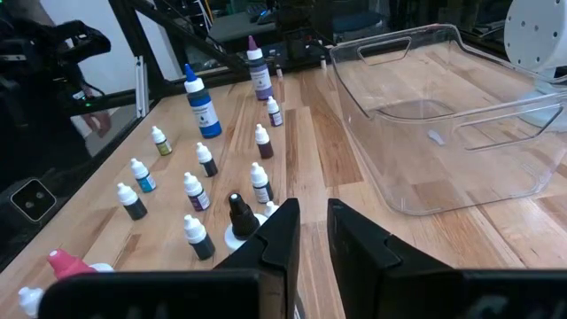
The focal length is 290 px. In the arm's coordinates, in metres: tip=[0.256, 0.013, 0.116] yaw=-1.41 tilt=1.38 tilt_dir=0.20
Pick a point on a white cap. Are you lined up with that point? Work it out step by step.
White cap: pixel (127, 194)
Where the gripper would land if lowered straight down: below the picture
Gap right in the picture ≈ -0.214 m
Gap up in the picture ≈ 0.171 m
Picture right, in the arm's axes = (cos(yaw), sin(yaw)) = (cos(-1.41), sin(-1.41)) = (0.160, -0.987)
Picture up, in the arm's axes = (-sin(yaw), cos(yaw)) = (0.987, 0.160)
Move = gap right * picture right + gap up * picture up = -0.214 * (0.160, -0.987) + 0.171 * (0.987, 0.160) = (0.135, 0.239) m
Goal = tip + move = (0.256, 0.013) + (0.135, 0.239) = (0.391, 0.252) m
Distance to move = sqrt(0.135^2 + 0.239^2) = 0.274 m
Lined up (within 0.02 m)? 0.274 >= 0.02, so no
